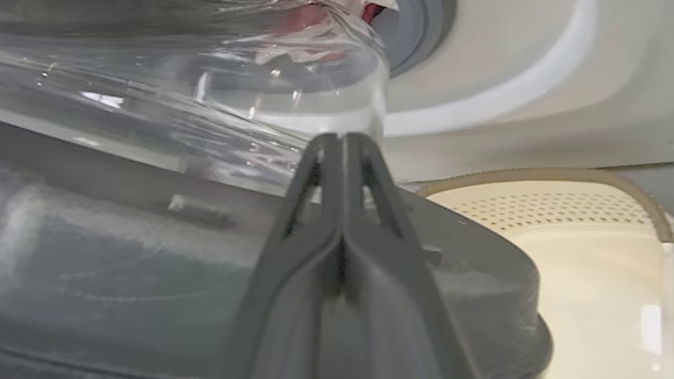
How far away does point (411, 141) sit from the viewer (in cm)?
50.9

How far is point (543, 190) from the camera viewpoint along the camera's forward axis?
493mm

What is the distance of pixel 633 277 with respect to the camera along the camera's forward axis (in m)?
0.552

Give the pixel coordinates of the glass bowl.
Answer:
(122, 54)

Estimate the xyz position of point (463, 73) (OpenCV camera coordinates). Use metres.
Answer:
(0.084, -0.079, 0.383)

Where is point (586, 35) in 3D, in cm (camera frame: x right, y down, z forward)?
(13.0, -8.1, 29.6)

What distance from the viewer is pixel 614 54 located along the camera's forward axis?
0.304 m

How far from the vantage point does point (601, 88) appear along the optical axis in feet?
1.120

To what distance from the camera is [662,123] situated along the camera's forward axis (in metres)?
0.375

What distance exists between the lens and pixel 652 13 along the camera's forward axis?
0.860 ft

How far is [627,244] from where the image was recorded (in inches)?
20.77
